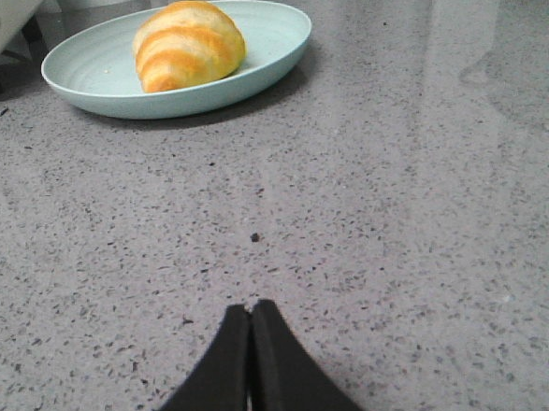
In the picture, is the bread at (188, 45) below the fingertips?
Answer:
no
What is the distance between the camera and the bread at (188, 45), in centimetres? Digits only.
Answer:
31.4
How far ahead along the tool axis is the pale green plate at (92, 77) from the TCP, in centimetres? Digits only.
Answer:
29.2
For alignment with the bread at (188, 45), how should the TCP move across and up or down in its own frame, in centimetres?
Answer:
left 4.2, up 6.8
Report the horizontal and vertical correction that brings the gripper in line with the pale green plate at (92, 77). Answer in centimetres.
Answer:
left 12.7, up 4.2
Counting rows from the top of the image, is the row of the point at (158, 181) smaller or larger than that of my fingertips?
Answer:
smaller
